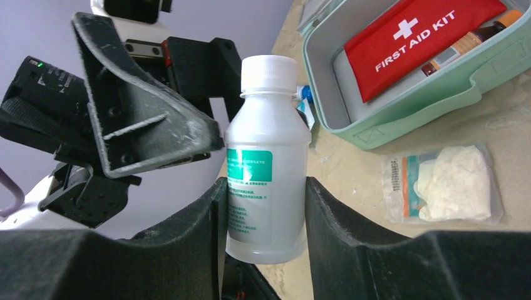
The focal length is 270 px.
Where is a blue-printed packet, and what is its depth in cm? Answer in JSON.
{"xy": [471, 204], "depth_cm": 28.6}
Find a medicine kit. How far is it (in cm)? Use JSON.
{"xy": [421, 97], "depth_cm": 30.1}
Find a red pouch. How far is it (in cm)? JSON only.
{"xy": [421, 25], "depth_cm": 37.2}
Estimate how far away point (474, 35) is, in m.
0.294
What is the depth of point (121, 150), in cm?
16.2
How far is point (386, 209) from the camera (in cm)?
36.9
